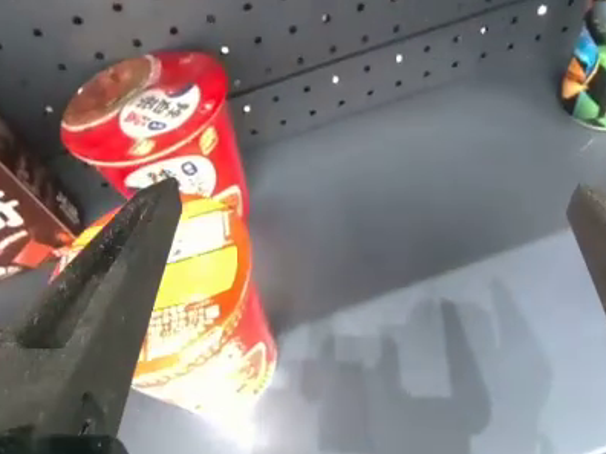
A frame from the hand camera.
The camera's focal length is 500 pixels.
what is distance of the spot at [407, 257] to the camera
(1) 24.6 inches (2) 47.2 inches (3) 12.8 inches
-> 3
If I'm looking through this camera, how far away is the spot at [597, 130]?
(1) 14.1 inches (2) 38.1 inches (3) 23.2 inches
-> 1
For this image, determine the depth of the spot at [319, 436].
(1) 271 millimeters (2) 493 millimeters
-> 1
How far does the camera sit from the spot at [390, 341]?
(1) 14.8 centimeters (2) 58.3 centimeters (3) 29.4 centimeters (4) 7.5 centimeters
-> 3
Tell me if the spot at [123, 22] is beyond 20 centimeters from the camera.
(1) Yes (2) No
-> 1
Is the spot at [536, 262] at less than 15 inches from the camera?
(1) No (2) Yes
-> 2
